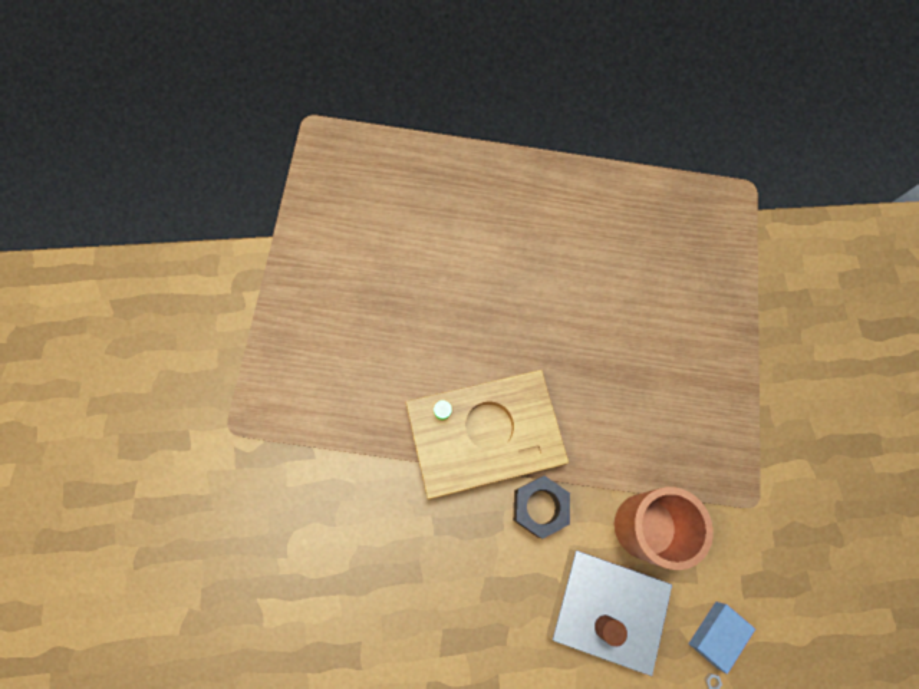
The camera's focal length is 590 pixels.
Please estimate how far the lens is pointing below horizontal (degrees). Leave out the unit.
73
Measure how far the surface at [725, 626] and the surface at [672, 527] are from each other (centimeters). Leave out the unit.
7
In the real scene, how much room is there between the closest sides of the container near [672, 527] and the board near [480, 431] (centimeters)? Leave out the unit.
5
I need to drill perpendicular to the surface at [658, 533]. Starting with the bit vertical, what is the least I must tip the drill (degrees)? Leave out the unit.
0
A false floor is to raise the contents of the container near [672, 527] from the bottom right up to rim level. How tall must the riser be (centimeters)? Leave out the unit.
5
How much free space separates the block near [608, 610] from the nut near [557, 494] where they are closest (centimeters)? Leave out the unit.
2
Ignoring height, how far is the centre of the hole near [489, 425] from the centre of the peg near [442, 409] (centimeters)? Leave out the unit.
4
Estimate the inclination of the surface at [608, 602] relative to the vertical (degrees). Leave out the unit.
90
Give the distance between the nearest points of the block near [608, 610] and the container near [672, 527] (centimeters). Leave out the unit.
1
